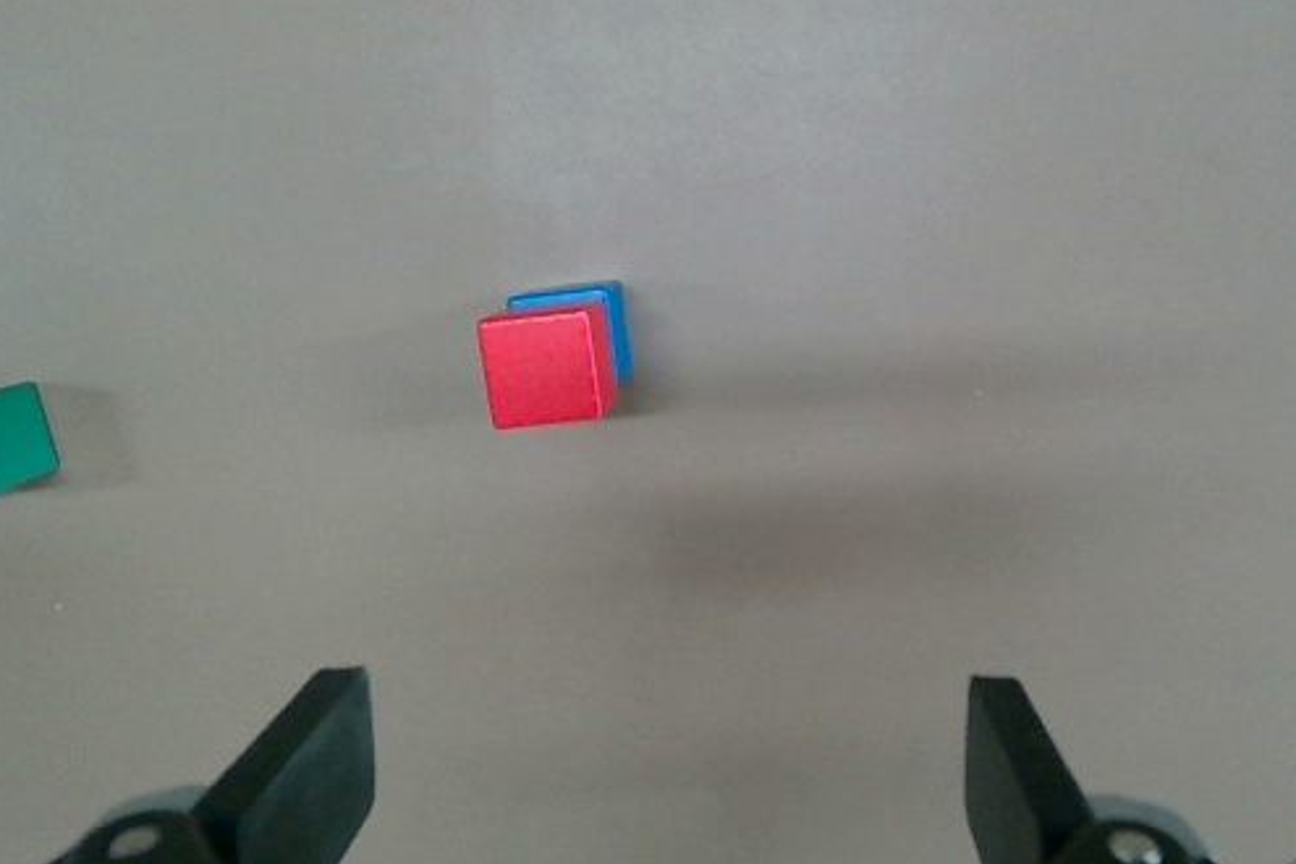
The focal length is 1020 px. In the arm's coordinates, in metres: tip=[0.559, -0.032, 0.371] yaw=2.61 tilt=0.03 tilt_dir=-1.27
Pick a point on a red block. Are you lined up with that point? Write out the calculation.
Red block: pixel (548, 370)
Where the gripper would land: (733, 374)
Error right in the picture: about -0.078 m
Error up in the picture: about 0.016 m
Picture right, in the arm's axes = (cos(yaw), sin(yaw)) = (cos(2.61), sin(2.61)) = (-0.862, 0.507)
Picture up, in the arm's axes = (-sin(yaw), cos(yaw)) = (-0.507, -0.862)
Move = error right * picture right + error up * picture up = -0.078 * (-0.862, 0.507) + 0.016 * (-0.507, -0.862) = (0.059, -0.053) m
Goal = tip + move = (0.559, -0.032) + (0.059, -0.053) = (0.618, -0.085) m
Distance to move = sqrt(0.059^2 + (-0.053)^2) = 0.079 m
Lined up (within 0.02 m)? 0.079 >= 0.02, so no
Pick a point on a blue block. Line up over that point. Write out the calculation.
Blue block: pixel (619, 331)
Where the gripper would land: (733, 374)
Error right in the picture: about -0.056 m
Error up in the picture: about 0.026 m
Picture right, in the arm's axes = (cos(yaw), sin(yaw)) = (cos(2.61), sin(2.61)) = (-0.862, 0.507)
Picture up, in the arm's axes = (-sin(yaw), cos(yaw)) = (-0.507, -0.862)
Move = error right * picture right + error up * picture up = -0.056 * (-0.862, 0.507) + 0.026 * (-0.507, -0.862) = (0.035, -0.051) m
Goal = tip + move = (0.559, -0.032) + (0.035, -0.051) = (0.594, -0.083) m
Distance to move = sqrt(0.035^2 + (-0.051)^2) = 0.062 m
Lined up before moving (within 0.02 m)? 0.062 >= 0.02, so no
